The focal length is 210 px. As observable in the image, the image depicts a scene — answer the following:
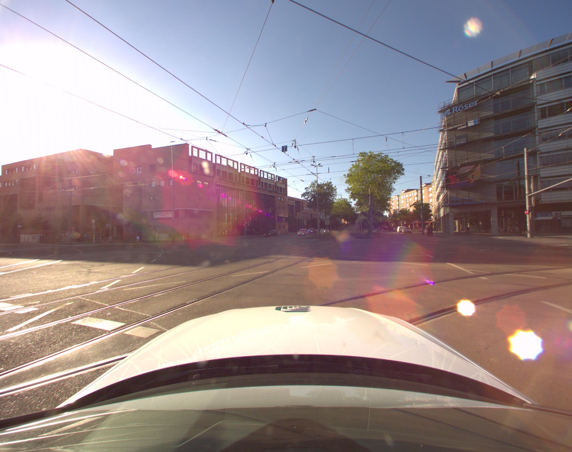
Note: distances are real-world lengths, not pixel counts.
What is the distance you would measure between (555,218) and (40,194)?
104 metres

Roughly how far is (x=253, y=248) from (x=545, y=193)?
127 feet

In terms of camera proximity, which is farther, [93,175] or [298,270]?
[93,175]

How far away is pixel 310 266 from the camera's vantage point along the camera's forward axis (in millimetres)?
9049

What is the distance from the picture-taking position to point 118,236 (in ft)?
191

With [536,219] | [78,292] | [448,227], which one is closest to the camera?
[78,292]

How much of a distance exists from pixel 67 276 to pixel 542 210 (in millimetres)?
49368

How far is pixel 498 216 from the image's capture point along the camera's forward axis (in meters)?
36.2

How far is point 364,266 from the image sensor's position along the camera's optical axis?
8.71 meters

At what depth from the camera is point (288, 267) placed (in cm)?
903

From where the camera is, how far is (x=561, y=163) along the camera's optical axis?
27.6m

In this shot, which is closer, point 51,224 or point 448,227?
point 448,227

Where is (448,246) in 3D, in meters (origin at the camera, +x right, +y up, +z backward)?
(12.16, -1.64, -16.42)

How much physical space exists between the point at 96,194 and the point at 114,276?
59.9 m

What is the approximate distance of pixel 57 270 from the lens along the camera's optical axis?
9.96 metres

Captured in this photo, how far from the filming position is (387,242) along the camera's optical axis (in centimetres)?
2235

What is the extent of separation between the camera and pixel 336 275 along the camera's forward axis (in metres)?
7.08

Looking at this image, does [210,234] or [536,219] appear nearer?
[536,219]

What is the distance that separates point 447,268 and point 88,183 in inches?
2728

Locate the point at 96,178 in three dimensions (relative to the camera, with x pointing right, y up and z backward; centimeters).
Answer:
(-4690, 1112, -5181)

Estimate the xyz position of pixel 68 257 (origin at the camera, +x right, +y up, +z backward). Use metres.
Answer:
(-16.76, -2.45, -16.20)

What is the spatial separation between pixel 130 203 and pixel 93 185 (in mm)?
11970

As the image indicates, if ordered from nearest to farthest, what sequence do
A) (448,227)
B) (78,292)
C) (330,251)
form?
(78,292), (330,251), (448,227)
